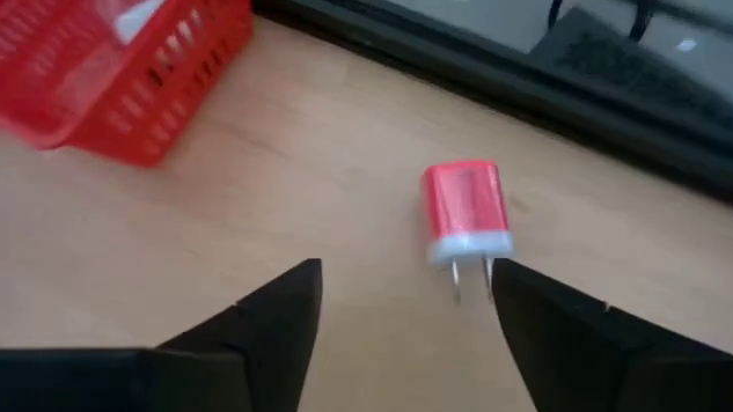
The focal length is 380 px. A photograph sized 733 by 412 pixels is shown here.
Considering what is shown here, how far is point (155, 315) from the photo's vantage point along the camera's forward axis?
0.155 meters

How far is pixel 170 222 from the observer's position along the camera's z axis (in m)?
0.166

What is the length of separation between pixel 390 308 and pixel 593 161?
0.365ft

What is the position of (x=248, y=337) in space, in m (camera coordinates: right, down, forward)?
(-0.019, 0.022, 0.061)

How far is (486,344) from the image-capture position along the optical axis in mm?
147

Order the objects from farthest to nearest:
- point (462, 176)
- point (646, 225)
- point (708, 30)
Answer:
point (708, 30) → point (646, 225) → point (462, 176)

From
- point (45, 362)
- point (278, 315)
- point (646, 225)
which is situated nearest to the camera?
point (45, 362)

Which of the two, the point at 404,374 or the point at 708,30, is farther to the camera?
the point at 708,30

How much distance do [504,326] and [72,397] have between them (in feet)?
0.294

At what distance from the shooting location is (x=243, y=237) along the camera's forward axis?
0.163 meters

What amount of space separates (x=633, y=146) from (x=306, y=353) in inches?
6.17

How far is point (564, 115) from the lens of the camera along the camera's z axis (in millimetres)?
160

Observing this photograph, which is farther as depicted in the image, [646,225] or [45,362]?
[646,225]

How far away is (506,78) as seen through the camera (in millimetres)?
162

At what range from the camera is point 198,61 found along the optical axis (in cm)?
15.9

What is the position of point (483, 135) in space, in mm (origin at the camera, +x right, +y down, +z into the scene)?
(54, -32, 172)

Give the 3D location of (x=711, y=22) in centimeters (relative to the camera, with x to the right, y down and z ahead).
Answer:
(17.1, -9.1, 18.4)

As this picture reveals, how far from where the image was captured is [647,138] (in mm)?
153

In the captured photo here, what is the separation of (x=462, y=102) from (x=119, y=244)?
16.8 centimetres

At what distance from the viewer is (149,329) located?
0.503 ft

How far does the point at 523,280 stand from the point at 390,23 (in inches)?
5.24

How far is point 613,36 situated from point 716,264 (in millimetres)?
115
